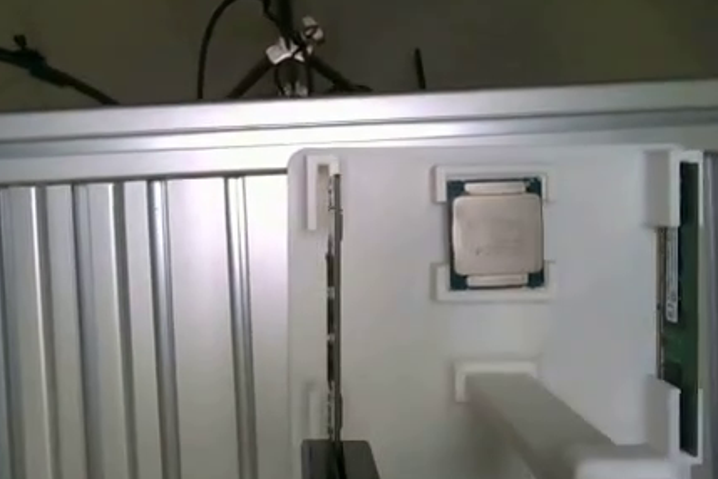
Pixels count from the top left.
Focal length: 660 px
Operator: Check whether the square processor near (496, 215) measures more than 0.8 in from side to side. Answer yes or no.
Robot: yes
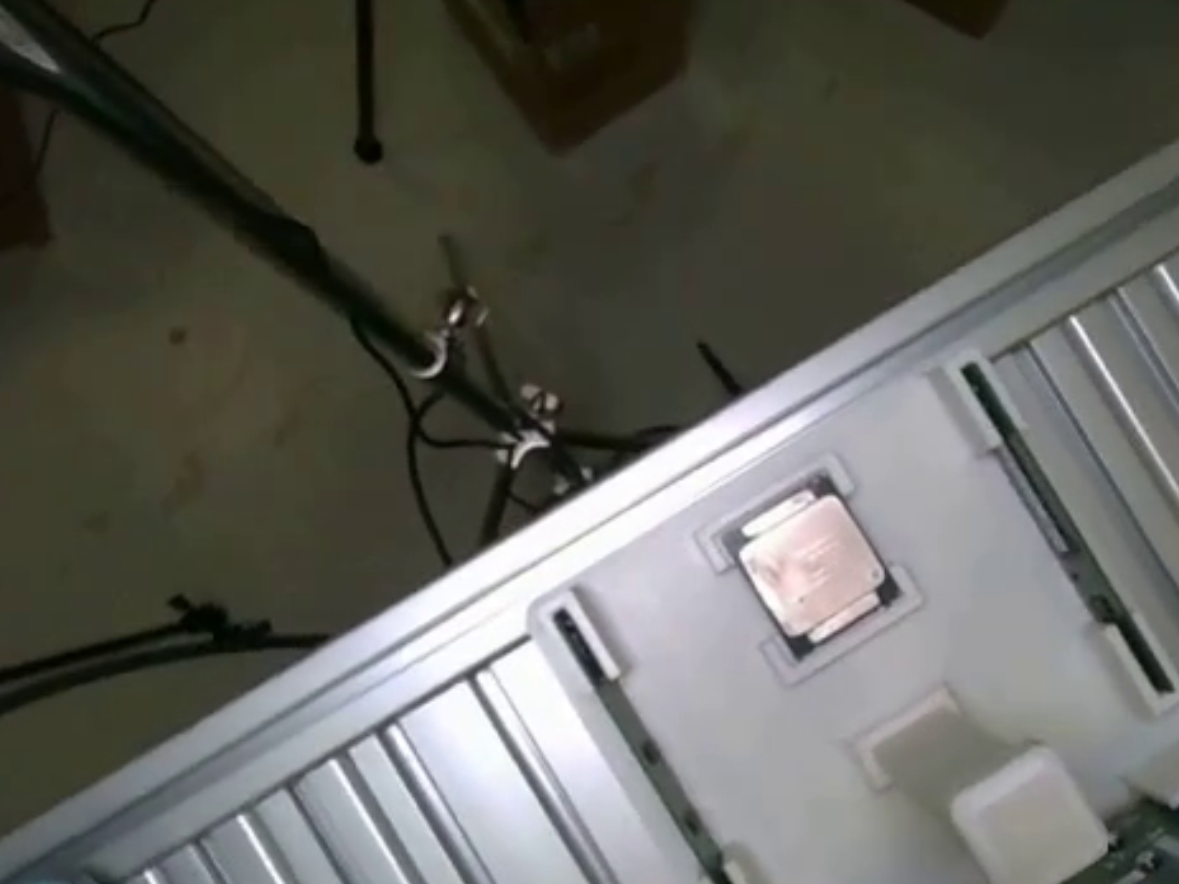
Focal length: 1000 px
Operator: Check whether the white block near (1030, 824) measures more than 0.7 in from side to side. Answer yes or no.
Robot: yes
